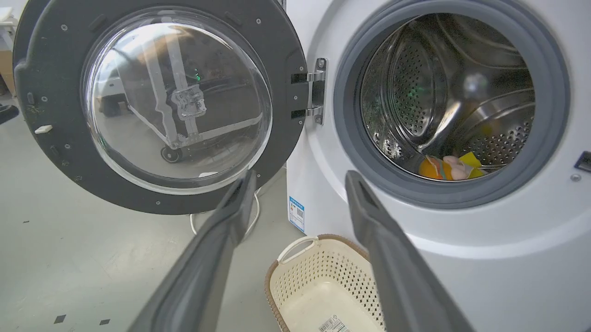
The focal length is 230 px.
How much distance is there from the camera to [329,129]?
0.517m

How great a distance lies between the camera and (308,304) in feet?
1.862

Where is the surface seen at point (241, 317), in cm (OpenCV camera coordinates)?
(-13.1, 37.4, 54.5)

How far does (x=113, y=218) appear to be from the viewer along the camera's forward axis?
83.7cm

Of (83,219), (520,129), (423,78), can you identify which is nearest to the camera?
(520,129)

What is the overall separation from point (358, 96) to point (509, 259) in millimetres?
373

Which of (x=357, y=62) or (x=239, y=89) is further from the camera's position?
(x=357, y=62)

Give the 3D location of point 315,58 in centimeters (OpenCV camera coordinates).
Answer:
(4.3, -22.4, 47.7)

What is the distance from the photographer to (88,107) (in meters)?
0.317

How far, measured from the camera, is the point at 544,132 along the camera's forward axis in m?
0.253

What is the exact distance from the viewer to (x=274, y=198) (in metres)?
0.936

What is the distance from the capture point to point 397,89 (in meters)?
0.740

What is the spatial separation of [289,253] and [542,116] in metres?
0.570

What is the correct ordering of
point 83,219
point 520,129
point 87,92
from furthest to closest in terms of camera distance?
point 83,219 > point 520,129 > point 87,92

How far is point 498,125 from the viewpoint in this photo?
575 mm

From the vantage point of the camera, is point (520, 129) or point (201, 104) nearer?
point (201, 104)

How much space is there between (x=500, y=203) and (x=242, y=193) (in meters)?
0.389

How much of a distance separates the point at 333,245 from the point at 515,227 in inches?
14.11

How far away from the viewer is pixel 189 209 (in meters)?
0.483

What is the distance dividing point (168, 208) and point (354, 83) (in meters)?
0.456

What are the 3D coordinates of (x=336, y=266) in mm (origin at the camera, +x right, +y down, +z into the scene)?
(111, 268, 594)

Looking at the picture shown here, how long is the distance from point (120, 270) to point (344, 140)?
74.2 centimetres

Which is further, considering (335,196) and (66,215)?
(66,215)
